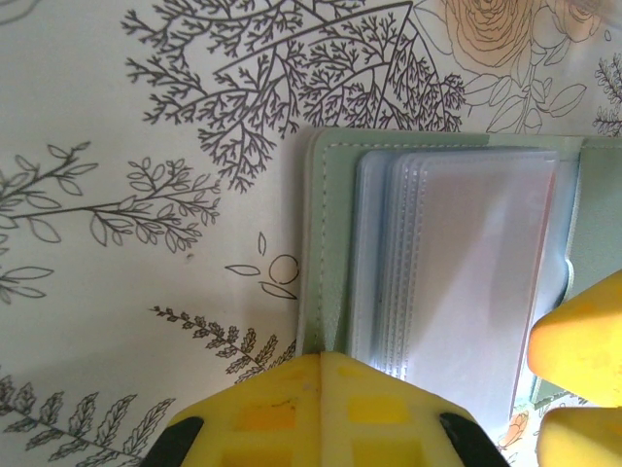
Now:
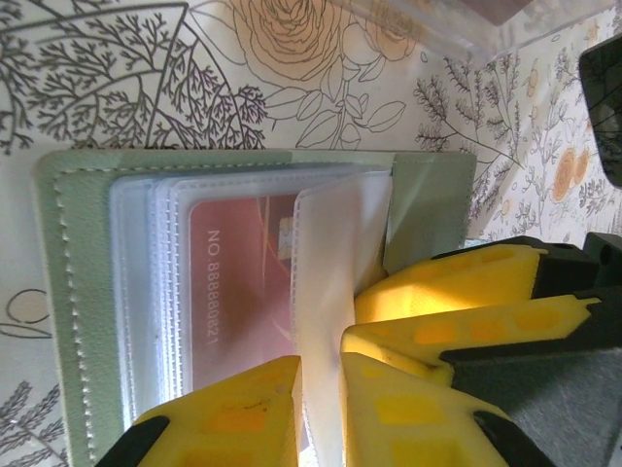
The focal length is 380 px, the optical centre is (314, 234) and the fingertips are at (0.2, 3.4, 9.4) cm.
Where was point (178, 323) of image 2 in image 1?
[402, 289]
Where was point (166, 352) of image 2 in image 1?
[388, 316]
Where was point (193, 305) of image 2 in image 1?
[418, 272]
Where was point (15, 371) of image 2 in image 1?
[269, 324]
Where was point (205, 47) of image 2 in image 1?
[422, 40]
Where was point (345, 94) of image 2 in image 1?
[531, 79]
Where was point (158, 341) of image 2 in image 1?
[382, 306]
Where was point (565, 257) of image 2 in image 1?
out of view
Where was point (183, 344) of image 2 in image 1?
[404, 310]
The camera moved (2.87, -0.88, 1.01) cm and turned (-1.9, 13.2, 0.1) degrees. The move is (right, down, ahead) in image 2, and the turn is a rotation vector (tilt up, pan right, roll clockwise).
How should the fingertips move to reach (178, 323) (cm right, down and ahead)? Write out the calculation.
Match in image 1: (402, 289)
Lens distortion: small
Without the rotation = (402, 289) rotated by (1.9, -13.2, -0.1) degrees = (313, 275)
Disparity in x = 313 - 178 = 135 px
Pixels from centre = 313 - 314 = -1 px
Depth = (focal length * move right - pixels from centre * move ahead) / disparity = (380 * 2.87 - (-1) * 1.01) / 135 = (1090.6 - (-1.01)) / 135 = 1091.61 / 135 = 8.1 cm
Right of the camera = (x - centre x) * depth / focal length = (178 - 314) * 8.1 / 380 = -2.9 cm
Down from the camera = (y - centre y) * depth / focal length = (323 - 234) * 8.1 / 380 = 1.9 cm
Offset = (right, down, depth) - fingertips = (-2.9, 1.9, 8.1) - (0.2, 3.4, 9.4) = (-3.1, -1.5, -1.3) cm
Would closing now pinch that exact spot? no
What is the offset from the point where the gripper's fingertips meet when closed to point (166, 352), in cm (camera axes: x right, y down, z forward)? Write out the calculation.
Match in image 1: (388, 316)
Lens distortion: small
Without the rotation = (388, 316) rotated by (1.9, -13.2, -0.1) degrees = (299, 301)
Disparity in x = 299 - 166 = 133 px
Pixels from centre = 299 - 314 = -15 px
Depth = (focal length * move right - pixels from centre * move ahead) / disparity = (380 * 2.87 - (-15) * 1.01) / 133 = (1090.6 - (-15.15)) / 133 = 1105.75 / 133 = 8.3 cm
Right of the camera = (x - centre x) * depth / focal length = (166 - 314) * 8.3 / 380 = -3.2 cm
Down from the camera = (y - centre y) * depth / focal length = (352 - 234) * 8.3 / 380 = 2.6 cm
Offset = (right, down, depth) - fingertips = (-3.2, 2.6, 8.3) - (0.2, 3.4, 9.4) = (-3.4, -0.8, -1.1) cm
Would closing now pinch that exact spot? maybe
